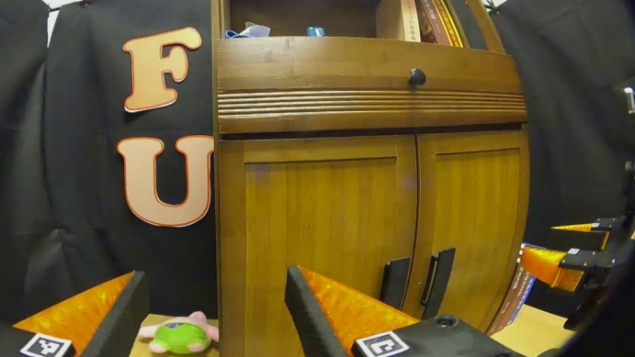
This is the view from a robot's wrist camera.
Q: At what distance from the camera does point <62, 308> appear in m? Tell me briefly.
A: Point <62, 308> sits about 0.074m away.
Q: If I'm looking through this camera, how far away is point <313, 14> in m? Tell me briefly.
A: 0.788m, roughly.
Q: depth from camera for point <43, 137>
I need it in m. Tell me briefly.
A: It's about 0.639m away.
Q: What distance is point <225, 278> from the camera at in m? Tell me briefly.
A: Somewhere near 0.355m.
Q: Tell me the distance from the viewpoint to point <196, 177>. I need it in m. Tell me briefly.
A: Maybe 0.822m.
